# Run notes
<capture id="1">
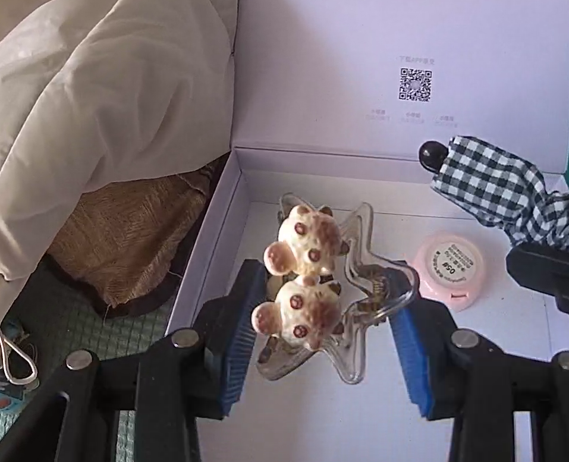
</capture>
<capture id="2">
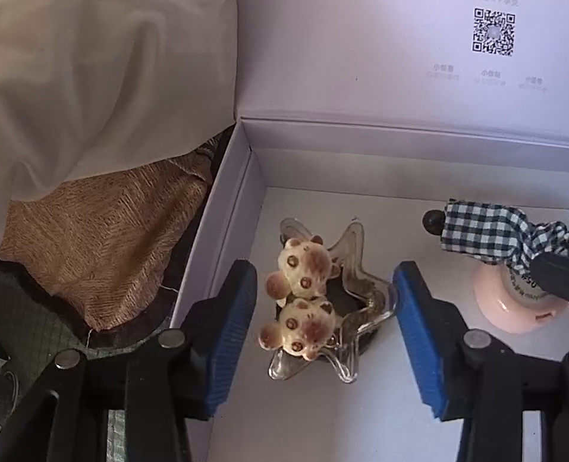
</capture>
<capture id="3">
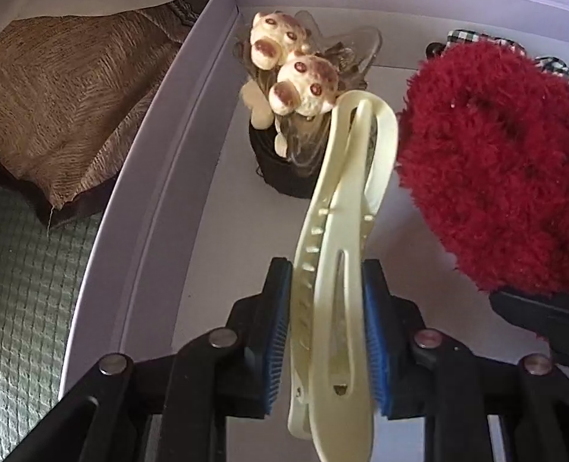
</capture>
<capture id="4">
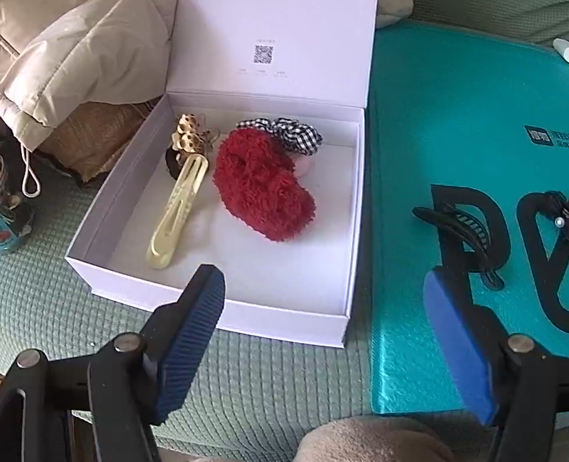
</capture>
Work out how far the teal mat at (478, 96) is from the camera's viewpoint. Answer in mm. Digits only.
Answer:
442
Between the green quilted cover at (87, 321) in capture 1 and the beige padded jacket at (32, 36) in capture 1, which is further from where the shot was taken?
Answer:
green quilted cover
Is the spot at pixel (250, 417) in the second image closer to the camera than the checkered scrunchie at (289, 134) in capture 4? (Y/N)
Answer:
Y
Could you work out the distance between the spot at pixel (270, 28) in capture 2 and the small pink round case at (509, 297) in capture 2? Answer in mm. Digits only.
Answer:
156
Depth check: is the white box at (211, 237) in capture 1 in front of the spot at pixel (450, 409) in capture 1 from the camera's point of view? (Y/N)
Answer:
N
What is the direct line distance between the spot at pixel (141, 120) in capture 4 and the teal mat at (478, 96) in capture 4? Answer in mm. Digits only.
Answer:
454
